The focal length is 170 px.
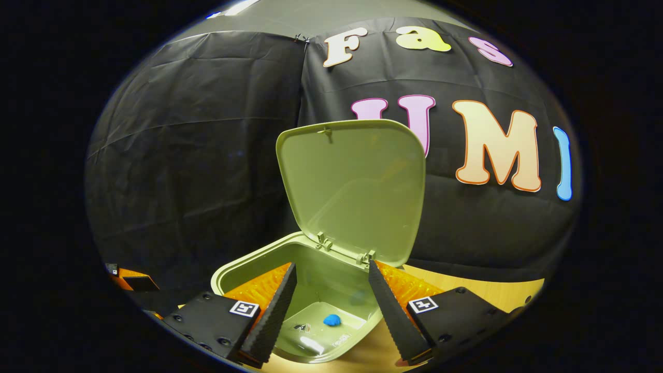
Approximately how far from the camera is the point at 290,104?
2.583 ft

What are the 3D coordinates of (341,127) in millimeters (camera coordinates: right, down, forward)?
(17, -96, 176)

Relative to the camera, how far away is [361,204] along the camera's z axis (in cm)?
21.2

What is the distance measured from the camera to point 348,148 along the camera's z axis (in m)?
0.185

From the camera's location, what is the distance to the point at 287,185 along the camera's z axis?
0.297 m

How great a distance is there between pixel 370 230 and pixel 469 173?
1.480ft

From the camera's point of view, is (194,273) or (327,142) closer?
(327,142)

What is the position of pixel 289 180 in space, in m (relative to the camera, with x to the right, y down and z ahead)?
(-0.063, -0.045, 0.288)

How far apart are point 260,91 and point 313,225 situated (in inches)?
32.68

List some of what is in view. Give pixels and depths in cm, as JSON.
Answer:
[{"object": "bin", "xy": [243, 264], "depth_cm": 21.7}]

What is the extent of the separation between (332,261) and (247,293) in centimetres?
19.8

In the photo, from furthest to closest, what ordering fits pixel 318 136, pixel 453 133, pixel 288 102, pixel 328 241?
pixel 288 102, pixel 453 133, pixel 328 241, pixel 318 136

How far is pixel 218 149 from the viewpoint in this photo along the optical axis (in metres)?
0.609

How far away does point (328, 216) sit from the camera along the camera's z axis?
0.860 ft

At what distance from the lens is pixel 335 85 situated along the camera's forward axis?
0.644m

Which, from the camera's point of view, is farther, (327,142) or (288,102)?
(288,102)

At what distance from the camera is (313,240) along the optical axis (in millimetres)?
296

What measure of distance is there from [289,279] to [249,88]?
92.4 cm
